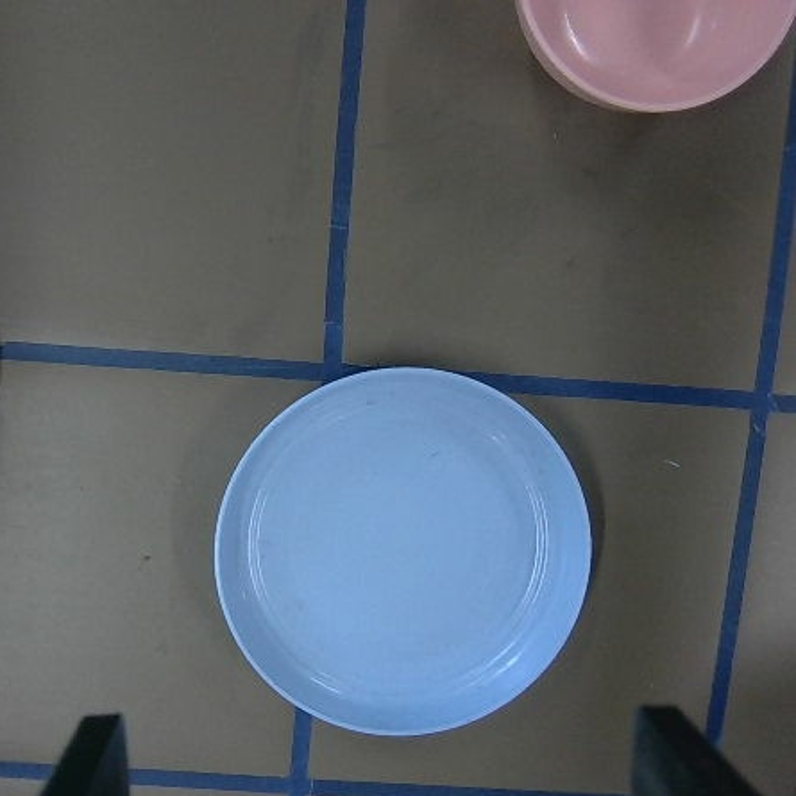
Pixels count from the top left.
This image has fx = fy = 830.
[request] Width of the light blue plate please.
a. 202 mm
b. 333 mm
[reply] a
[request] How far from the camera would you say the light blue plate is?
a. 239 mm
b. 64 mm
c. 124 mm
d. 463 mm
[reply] d
